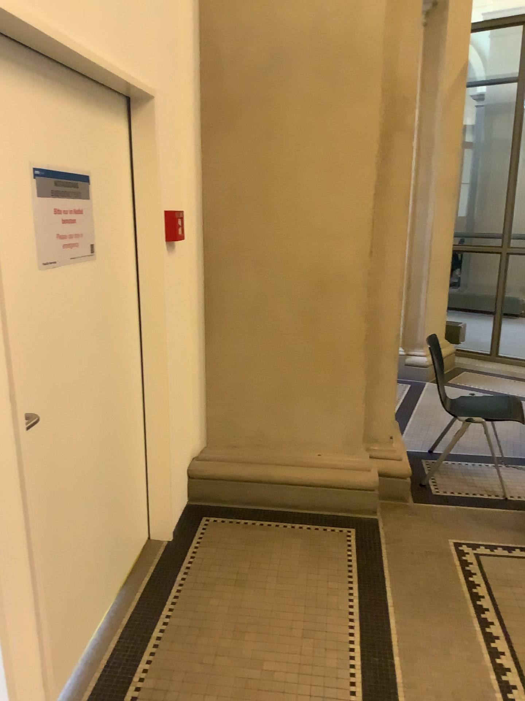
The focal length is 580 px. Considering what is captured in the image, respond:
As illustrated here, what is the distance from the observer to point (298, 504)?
308 cm

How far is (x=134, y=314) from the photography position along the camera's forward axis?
2.52 metres

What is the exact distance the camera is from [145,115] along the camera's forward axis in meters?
2.42

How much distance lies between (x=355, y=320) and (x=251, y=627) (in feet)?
4.86

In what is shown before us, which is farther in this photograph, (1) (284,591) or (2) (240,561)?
(2) (240,561)

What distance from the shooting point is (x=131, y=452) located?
2594mm

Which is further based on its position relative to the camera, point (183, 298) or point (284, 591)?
point (183, 298)

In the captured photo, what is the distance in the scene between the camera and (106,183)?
2164 millimetres

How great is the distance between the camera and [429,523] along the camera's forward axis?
295 centimetres

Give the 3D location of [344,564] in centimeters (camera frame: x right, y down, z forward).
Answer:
(38, 100, 263)

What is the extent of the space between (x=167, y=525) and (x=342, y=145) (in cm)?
205

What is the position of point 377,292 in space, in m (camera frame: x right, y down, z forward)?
(0.60, -0.26, 3.03)

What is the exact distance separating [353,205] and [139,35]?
1196 millimetres

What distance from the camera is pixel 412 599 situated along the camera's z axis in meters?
2.39

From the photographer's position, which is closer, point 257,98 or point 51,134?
point 51,134

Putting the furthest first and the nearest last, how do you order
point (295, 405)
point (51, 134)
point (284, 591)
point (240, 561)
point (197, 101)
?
point (295, 405), point (197, 101), point (240, 561), point (284, 591), point (51, 134)

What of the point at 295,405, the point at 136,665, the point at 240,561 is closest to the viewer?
the point at 136,665

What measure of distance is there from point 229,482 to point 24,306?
187 cm

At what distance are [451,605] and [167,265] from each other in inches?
75.8

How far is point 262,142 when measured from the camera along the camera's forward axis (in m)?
2.79

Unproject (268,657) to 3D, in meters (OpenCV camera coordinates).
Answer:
(0.02, 1.12, 2.08)

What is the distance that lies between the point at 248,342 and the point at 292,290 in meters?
0.36

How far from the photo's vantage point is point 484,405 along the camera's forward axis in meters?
3.26
